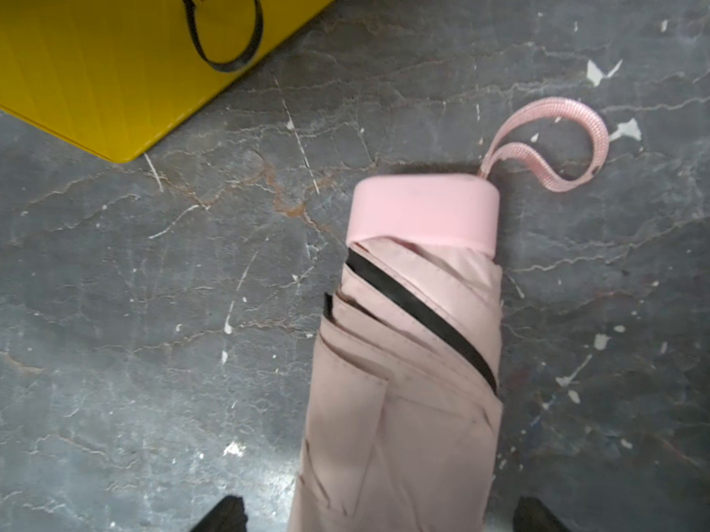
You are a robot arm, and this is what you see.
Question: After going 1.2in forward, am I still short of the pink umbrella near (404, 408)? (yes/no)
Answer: No

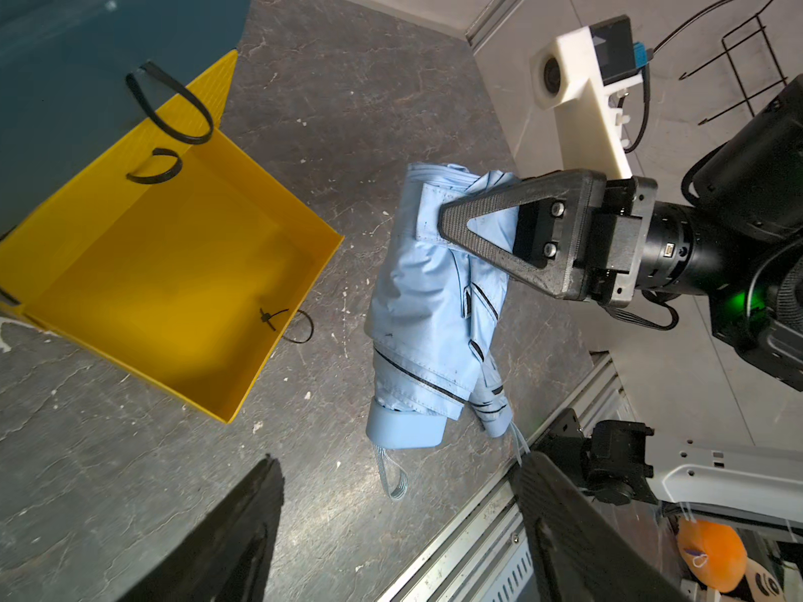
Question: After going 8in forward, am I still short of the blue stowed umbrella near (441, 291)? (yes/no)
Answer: No

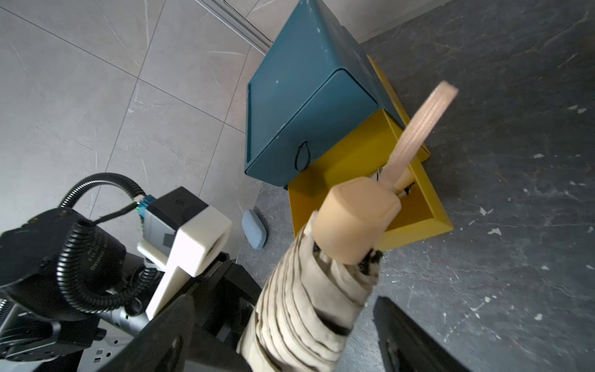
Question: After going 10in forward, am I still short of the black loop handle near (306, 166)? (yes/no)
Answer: No

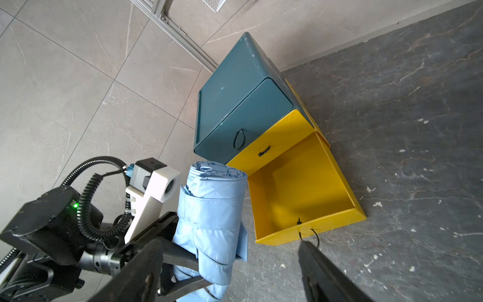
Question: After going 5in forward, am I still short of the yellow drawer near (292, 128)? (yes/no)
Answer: Yes

